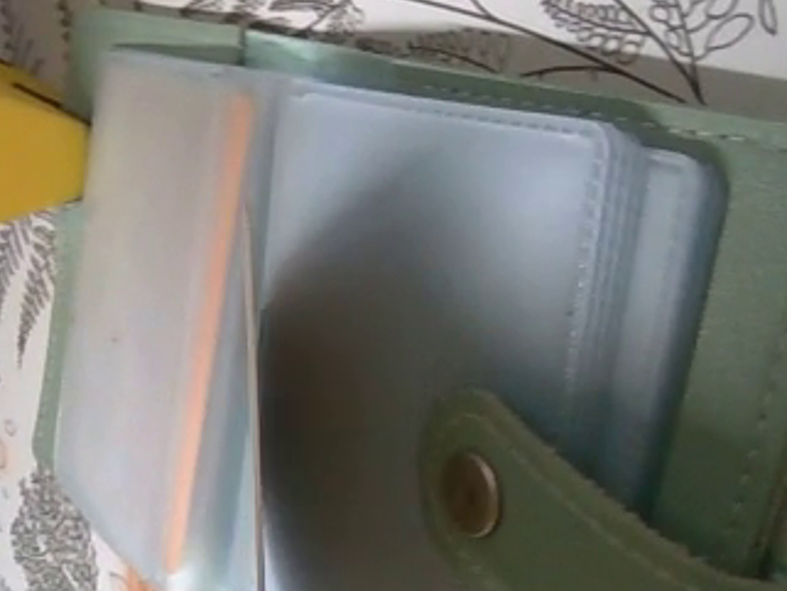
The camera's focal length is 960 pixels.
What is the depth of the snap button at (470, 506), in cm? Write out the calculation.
Physical size ≈ 1.0 cm
Edges: (470, 452), (470, 538)
Apparent size = 538 - 452 = 86 px
Distance = focal length × physical size / apparent size = 960 × 1.0 / 86 = 11.2 cm
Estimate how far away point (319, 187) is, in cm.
13.7
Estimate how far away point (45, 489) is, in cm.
25.3
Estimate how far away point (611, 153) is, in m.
0.097
